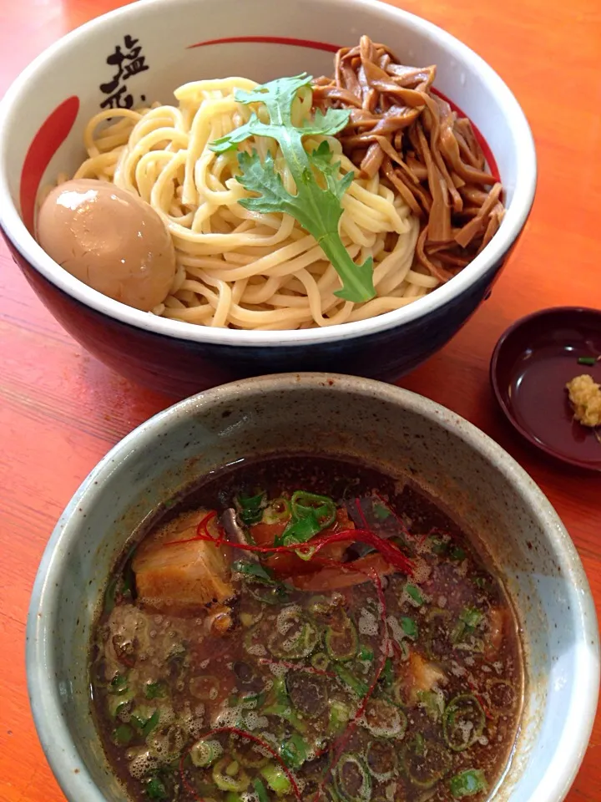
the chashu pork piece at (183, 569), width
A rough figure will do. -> 27 mm
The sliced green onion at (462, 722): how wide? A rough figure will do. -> 10 mm
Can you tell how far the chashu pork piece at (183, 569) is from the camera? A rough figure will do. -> 284 mm
